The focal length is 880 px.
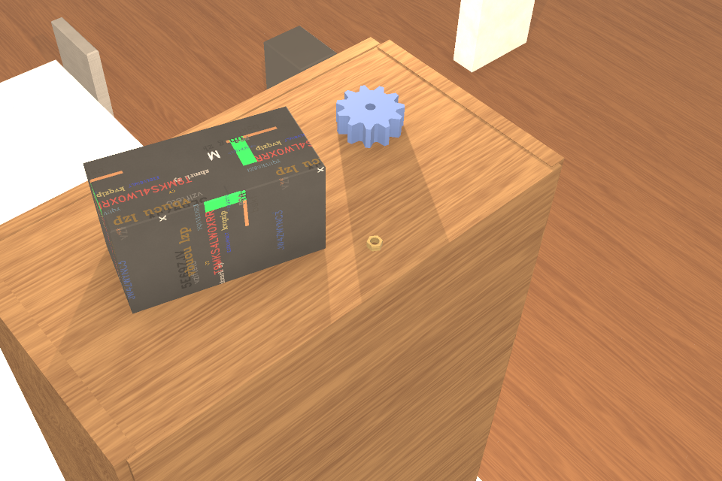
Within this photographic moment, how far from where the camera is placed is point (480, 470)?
211.9 cm

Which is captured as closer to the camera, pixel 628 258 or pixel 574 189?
pixel 628 258

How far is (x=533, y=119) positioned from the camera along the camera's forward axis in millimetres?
2994

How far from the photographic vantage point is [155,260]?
1.732 ft

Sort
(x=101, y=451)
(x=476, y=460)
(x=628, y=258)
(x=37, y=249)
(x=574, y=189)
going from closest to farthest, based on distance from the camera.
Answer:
(x=101, y=451) → (x=37, y=249) → (x=476, y=460) → (x=628, y=258) → (x=574, y=189)

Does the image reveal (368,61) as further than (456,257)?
Yes

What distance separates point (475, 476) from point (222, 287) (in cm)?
56.9

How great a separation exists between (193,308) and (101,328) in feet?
0.190

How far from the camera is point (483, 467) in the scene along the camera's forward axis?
2.124m

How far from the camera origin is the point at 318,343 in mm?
556

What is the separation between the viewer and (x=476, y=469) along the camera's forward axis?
3.321ft

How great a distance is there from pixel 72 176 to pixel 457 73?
1.946 meters

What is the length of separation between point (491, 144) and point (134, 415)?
1.091 ft

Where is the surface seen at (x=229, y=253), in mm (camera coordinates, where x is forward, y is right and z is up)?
(553, -83, -8)

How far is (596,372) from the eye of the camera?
91.20 inches

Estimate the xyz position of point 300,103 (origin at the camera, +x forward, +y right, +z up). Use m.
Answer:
(0.696, -0.048, 0.109)

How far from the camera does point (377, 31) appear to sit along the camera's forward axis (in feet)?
10.858
